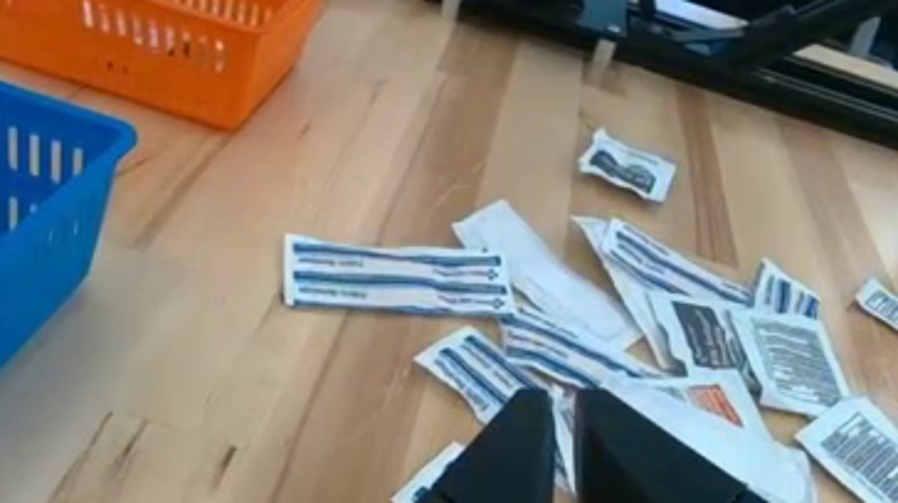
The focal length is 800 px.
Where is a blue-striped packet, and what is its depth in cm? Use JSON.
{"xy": [381, 279], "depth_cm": 31.2}
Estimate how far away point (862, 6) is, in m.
0.516
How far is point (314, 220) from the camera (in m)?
0.332
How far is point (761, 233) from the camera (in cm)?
42.4
